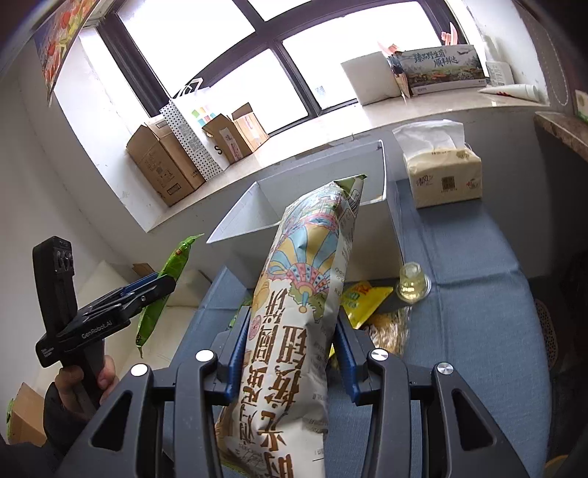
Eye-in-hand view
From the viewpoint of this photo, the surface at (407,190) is 15.8 inches away.
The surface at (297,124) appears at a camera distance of 35.7 inches.
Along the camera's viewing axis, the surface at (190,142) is 30.9 inches out.
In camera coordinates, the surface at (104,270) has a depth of 39.5 inches.
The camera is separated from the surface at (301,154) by 18.7 inches.
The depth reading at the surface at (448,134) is 10.3 inches.
